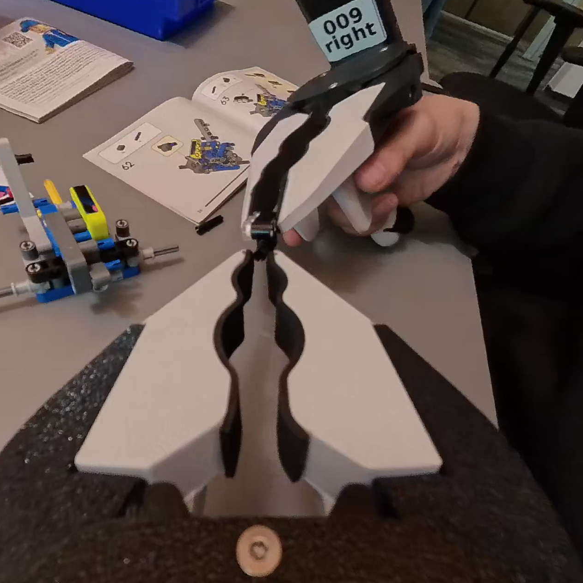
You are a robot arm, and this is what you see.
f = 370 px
<question>How far from pixel (432, 106) is pixel (313, 300)? Measure in inches.</question>
<answer>7.4</answer>
<question>Pixel (134, 378) or pixel (313, 300), which one's closer?</question>
<answer>pixel (134, 378)</answer>
<question>How far is pixel (161, 168) from me, looking through this camera? Measure in inches.</question>
<answer>10.8</answer>
<question>I'm trying to figure out how much farther back pixel (383, 229) is than pixel (432, 106). Any idea? Measure in inches.</question>
<answer>1.6</answer>
<question>Can you estimate how far pixel (383, 229) is from pixel (134, 378)? Measure in inches.</question>
<answer>9.0</answer>
<question>how far is it pixel (161, 168) to pixel (379, 159)
Measure in inches.</question>
<answer>6.6</answer>
